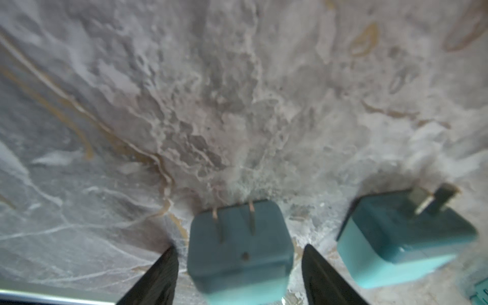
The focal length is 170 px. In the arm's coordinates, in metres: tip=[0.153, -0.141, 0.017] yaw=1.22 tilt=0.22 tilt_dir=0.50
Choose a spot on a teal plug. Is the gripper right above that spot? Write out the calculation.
Teal plug: at (239, 251)
Going straight down, the gripper lands at: (238, 241)
Offset right in the picture ≈ -0.002 m
Offset up in the picture ≈ 0.027 m, ignoring height (the point only appears below the landing spot because of the viewpoint)
Picture right, in the arm's axes = (cos(yaw), sin(yaw)) = (cos(1.22), sin(1.22)) = (0.344, 0.939)
Picture up, in the arm's axes = (-sin(yaw), cos(yaw)) = (-0.939, 0.344)
Move = offset right · picture right + offset up · picture up = -0.002 · (0.344, 0.939) + 0.027 · (-0.939, 0.344) = (-0.026, 0.007) m
New position = tip + move = (0.153, -0.141) + (-0.026, 0.007) = (0.127, -0.134) m
Length of the move = √((-0.026)² + 0.007²) = 0.027 m
Lined up (within 0.02 m)? 0.027 ≥ 0.02, so no
